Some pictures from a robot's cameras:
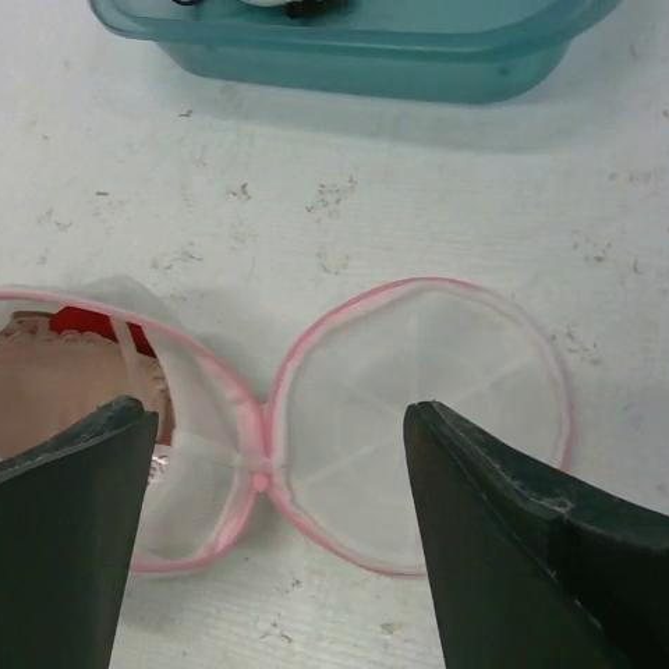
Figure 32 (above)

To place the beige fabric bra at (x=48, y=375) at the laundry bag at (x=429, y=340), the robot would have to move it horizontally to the right in the image.
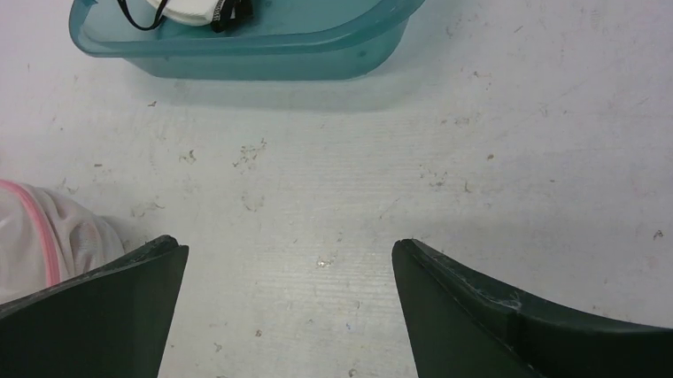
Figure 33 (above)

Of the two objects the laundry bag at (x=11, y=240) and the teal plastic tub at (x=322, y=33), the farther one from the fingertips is the laundry bag.
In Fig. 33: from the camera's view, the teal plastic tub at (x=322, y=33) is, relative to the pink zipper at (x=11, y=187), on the right.
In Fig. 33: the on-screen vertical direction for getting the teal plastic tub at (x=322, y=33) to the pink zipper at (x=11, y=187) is down
